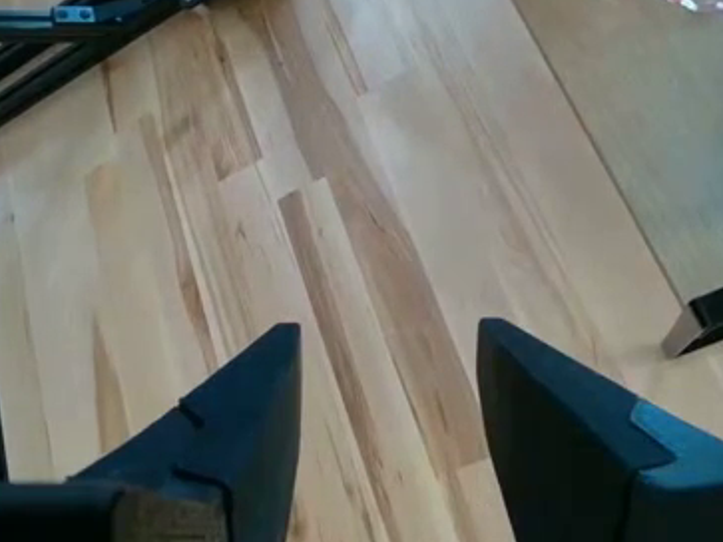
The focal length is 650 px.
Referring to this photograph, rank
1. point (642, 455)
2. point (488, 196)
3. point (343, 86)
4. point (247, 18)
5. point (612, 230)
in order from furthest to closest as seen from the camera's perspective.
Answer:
point (247, 18), point (343, 86), point (488, 196), point (612, 230), point (642, 455)

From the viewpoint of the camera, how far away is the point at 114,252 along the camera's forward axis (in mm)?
556

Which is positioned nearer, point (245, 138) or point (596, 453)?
point (596, 453)

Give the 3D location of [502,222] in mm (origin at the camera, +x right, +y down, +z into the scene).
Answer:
(95, -34, 443)

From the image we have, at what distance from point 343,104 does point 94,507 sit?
19.26 inches

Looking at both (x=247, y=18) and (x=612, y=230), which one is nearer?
(x=612, y=230)

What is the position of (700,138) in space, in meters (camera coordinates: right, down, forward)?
(0.139, -0.055, 0.271)

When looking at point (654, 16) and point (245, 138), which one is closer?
point (654, 16)

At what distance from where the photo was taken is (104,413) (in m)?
0.53

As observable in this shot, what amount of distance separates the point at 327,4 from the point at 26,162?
0.34m

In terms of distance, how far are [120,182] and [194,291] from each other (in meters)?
0.14

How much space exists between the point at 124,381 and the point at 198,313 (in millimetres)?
87

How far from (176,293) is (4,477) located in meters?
0.23

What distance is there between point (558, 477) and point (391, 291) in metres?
0.38

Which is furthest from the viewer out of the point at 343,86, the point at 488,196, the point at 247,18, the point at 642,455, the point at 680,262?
the point at 247,18

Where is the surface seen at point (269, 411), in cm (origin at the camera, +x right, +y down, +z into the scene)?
(-1.0, 1.6, 7.4)

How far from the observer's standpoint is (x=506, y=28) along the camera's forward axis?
466mm

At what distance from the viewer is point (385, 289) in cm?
46.4

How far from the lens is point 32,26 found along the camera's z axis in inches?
21.13

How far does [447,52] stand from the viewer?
479mm

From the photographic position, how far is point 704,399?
15.14 inches

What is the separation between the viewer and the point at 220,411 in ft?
0.24

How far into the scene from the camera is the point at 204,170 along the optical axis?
0.54 metres
